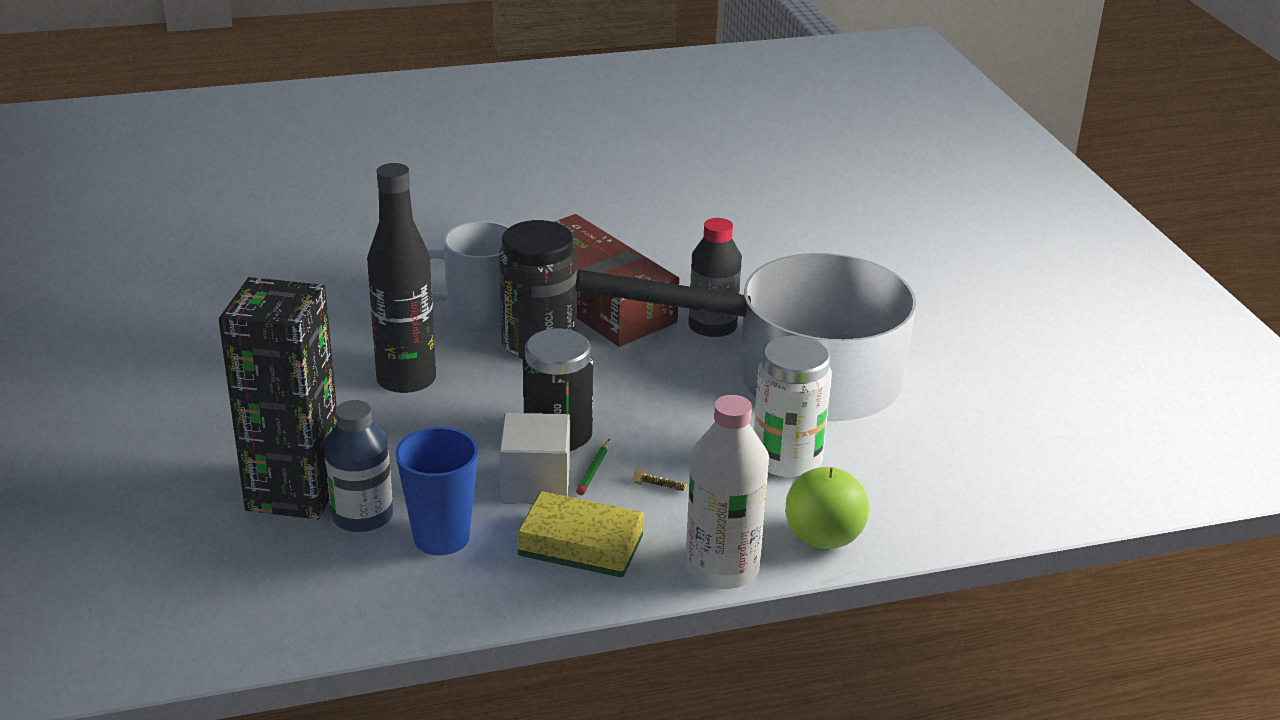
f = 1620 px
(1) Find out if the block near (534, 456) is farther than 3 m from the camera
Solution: No.
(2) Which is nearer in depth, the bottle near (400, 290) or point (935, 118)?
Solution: The bottle near (400, 290).
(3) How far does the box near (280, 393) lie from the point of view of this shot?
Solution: 1.37 m.
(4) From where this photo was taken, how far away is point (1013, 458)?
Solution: 1.54 m.
